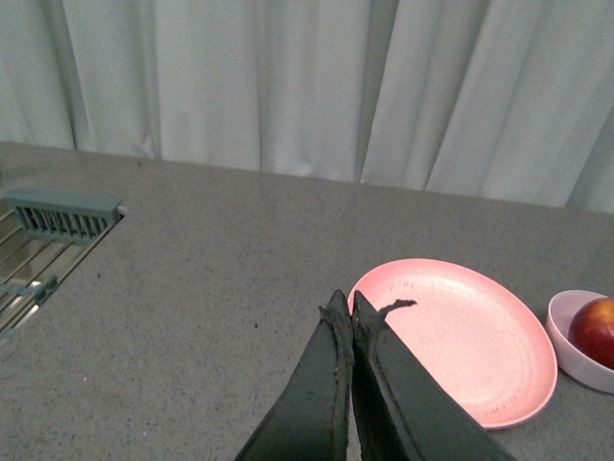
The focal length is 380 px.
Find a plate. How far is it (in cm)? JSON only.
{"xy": [460, 335], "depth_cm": 44.5}
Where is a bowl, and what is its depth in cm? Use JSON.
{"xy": [572, 348], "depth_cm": 39.8}
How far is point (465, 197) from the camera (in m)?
0.73
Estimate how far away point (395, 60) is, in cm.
60.3
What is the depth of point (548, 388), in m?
0.37
